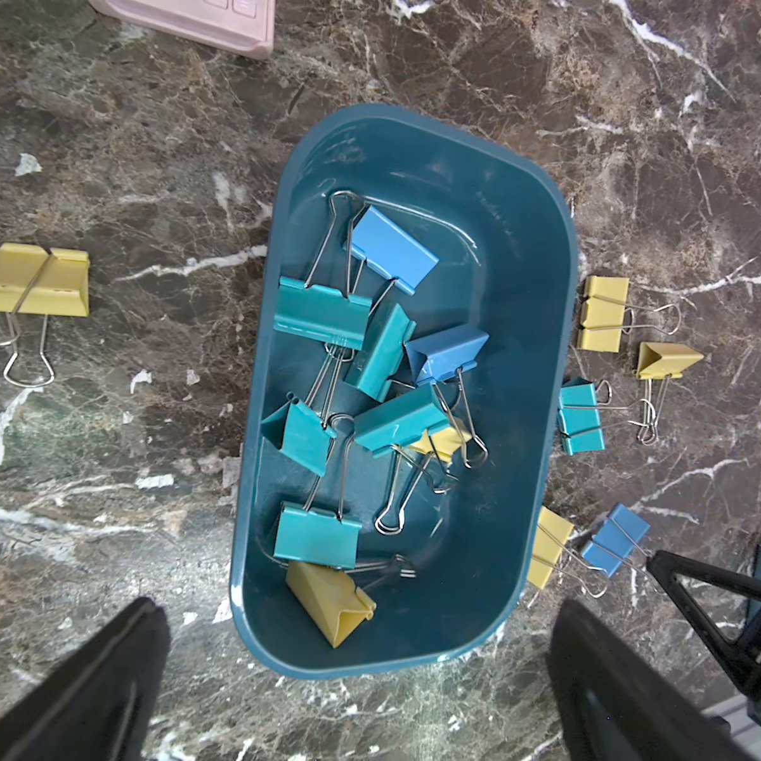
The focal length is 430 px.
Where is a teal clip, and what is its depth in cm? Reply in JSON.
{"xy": [392, 328], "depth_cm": 24.1}
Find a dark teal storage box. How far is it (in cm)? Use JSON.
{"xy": [379, 151], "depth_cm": 20.5}
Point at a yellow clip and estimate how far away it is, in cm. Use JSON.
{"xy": [337, 604], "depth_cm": 21.5}
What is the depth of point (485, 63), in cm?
26.8
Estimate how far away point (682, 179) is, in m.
0.34
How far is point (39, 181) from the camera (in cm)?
19.3
